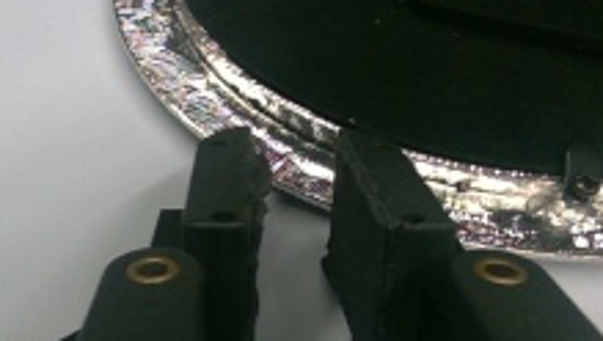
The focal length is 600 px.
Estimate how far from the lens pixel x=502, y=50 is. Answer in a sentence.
Pixel x=502, y=50 is at a depth of 5.0 inches.
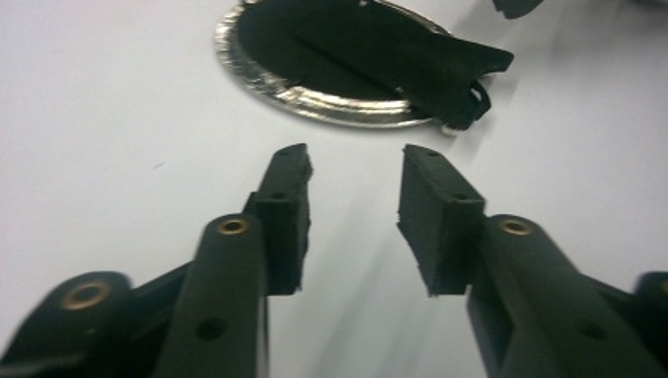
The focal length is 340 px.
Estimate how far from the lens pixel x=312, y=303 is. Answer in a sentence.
Pixel x=312, y=303 is at a depth of 5.4 inches.
